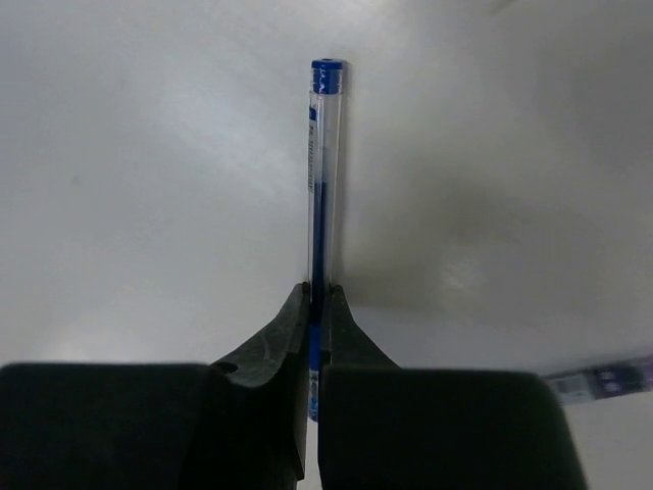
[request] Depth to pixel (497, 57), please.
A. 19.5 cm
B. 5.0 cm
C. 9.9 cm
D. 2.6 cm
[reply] C.
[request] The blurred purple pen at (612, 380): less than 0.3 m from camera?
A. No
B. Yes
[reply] B.
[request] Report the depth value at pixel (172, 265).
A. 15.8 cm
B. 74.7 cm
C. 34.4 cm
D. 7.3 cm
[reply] A.
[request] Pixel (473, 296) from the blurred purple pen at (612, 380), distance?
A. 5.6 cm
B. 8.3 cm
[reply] A.
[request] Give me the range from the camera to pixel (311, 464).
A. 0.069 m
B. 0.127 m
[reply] A.
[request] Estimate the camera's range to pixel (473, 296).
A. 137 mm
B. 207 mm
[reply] A.
